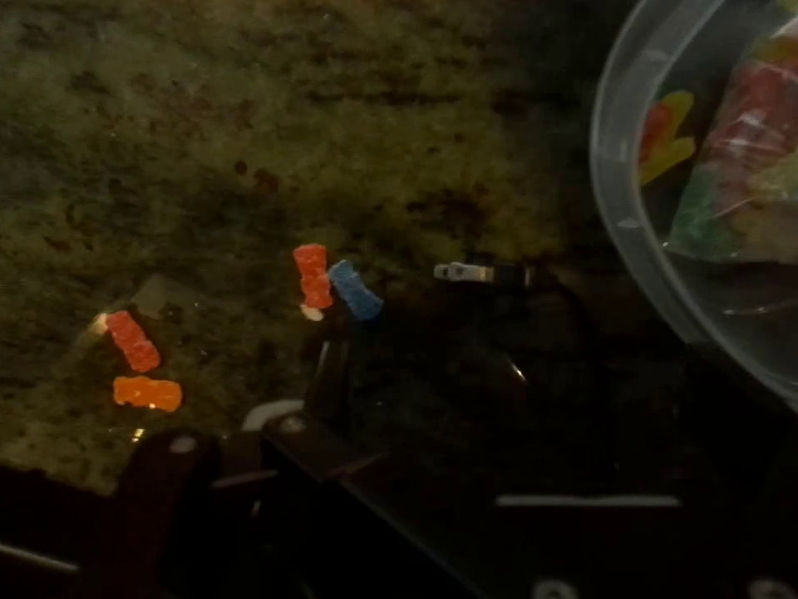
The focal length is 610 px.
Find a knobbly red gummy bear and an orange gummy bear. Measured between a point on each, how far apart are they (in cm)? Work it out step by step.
Knobbly red gummy bear: at (312, 274), depth: about 26.2 cm
Orange gummy bear: at (148, 394), depth: about 27.4 cm
Offset in the image plane: about 9.3 cm
Depth offset = 27.4 - 26.2 = 1.2 cm
Total distance = sqrt(offset in the image plane^2 + depth offset^2) = sqrt(9.3^2 + 1.2^2) = 9.4 cm
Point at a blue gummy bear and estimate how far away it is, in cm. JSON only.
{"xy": [357, 289], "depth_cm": 26.7}
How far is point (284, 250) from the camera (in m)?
0.264
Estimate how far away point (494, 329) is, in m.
0.287
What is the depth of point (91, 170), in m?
0.245
